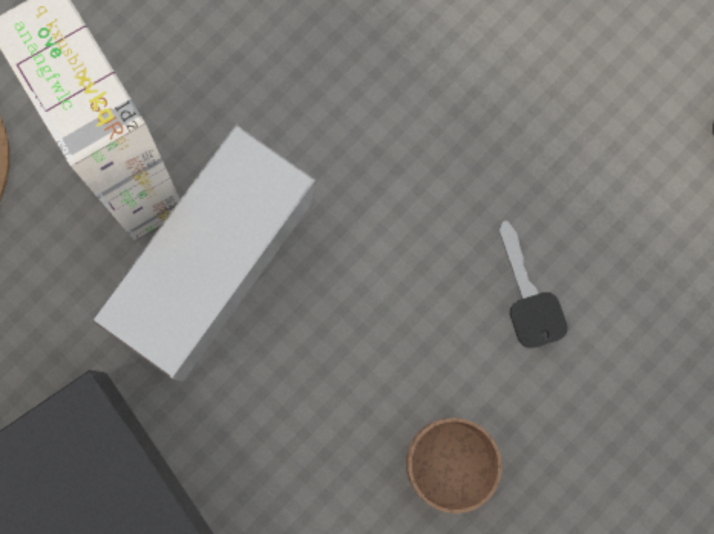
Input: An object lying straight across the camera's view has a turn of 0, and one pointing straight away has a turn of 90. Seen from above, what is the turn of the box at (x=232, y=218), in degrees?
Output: 55
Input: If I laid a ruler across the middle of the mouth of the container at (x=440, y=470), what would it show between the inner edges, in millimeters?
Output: 34
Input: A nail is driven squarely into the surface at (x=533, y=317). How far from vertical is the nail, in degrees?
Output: 0
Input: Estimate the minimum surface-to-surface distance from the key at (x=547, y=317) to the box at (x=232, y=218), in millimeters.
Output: 80
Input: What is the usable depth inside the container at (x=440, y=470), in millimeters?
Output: 14
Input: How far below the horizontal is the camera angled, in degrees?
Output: 81
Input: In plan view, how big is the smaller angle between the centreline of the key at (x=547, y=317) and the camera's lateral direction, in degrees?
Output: 72
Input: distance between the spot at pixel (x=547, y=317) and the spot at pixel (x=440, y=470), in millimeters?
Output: 77
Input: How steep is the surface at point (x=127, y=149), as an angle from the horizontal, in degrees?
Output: 90
